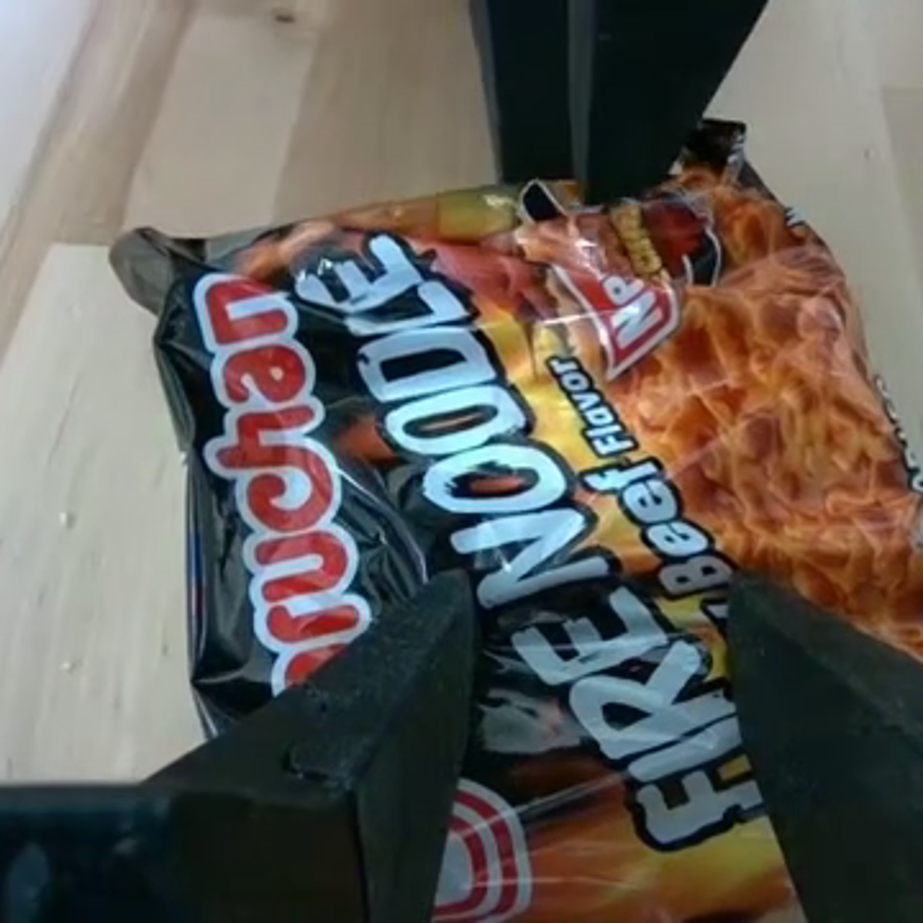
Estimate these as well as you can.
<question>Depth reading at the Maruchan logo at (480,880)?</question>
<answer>0.093 m</answer>
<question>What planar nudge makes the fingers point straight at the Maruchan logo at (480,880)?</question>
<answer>left 0.015 m, down 0.020 m</answer>
